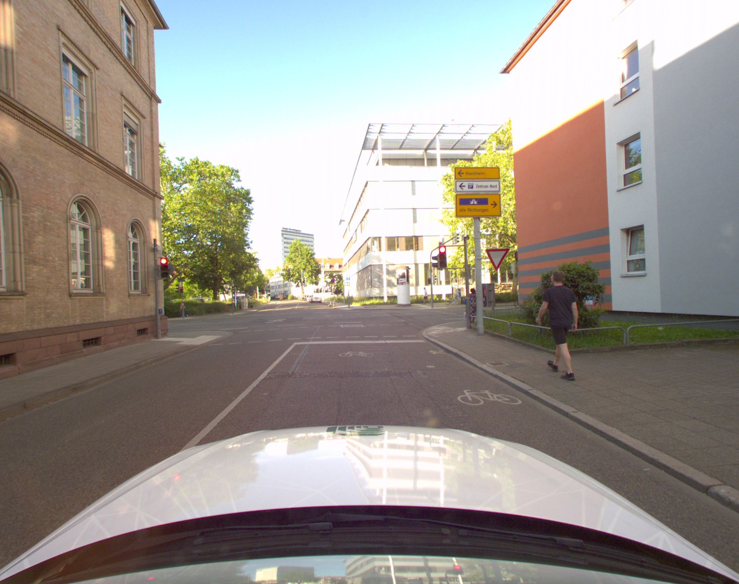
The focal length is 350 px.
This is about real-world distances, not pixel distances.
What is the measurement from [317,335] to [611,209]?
10945 millimetres

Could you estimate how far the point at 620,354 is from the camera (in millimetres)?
7445

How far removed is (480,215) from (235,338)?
10.3 meters

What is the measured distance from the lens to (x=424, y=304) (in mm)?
38416

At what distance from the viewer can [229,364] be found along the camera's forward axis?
321 inches

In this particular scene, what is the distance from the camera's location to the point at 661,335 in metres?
8.25

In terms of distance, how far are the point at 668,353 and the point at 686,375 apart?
2030 mm

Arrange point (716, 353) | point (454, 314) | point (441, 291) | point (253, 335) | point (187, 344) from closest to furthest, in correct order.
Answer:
point (716, 353), point (187, 344), point (253, 335), point (454, 314), point (441, 291)

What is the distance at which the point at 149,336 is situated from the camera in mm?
13067

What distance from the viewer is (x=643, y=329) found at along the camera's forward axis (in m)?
8.80

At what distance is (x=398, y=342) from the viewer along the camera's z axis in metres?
11.1

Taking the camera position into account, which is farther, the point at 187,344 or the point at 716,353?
the point at 187,344

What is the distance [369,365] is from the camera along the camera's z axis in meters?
7.70

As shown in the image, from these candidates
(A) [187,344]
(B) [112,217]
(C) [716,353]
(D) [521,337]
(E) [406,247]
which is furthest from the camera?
(E) [406,247]

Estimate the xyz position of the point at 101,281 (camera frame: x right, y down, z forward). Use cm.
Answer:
(-833, -31, 1033)

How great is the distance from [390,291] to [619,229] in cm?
3604

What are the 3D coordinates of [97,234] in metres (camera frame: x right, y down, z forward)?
(-8.43, -1.74, 10.30)

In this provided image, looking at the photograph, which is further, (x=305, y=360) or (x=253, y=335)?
(x=253, y=335)

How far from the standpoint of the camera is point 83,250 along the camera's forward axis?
1020 cm

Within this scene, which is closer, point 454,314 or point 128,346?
point 128,346

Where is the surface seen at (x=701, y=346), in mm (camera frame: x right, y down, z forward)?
(6928, 1127, 7729)

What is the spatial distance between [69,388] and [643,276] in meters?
14.9

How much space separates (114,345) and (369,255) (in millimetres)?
37784
